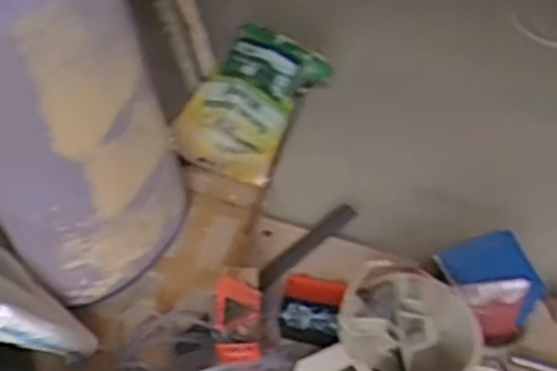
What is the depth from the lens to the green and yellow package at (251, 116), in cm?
191.3
